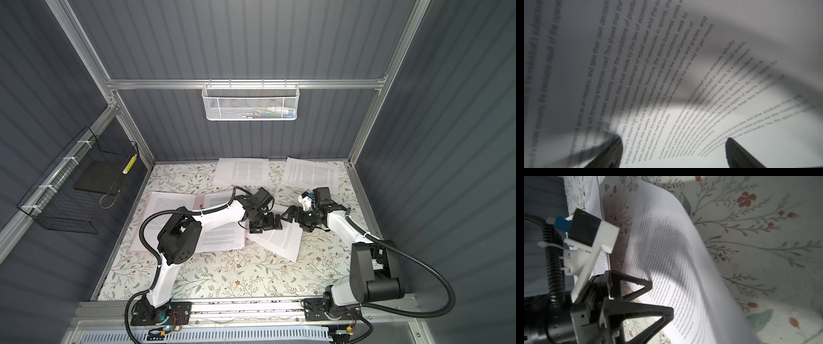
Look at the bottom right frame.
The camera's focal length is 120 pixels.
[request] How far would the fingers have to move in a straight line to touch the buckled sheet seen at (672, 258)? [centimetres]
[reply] 11.9 cm.
